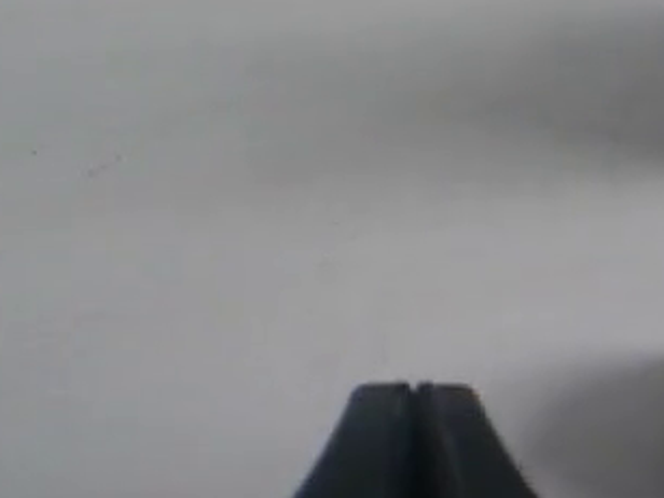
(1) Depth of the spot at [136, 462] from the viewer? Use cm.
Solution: Around 34.8 centimetres
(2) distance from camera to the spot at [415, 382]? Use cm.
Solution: Around 35.9 centimetres
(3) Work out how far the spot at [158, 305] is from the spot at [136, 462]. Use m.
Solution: Around 0.053 metres
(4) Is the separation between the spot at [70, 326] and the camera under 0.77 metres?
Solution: Yes
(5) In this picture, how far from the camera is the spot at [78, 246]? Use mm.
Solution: Around 377 millimetres
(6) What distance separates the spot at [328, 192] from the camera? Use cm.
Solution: Around 38.6 centimetres
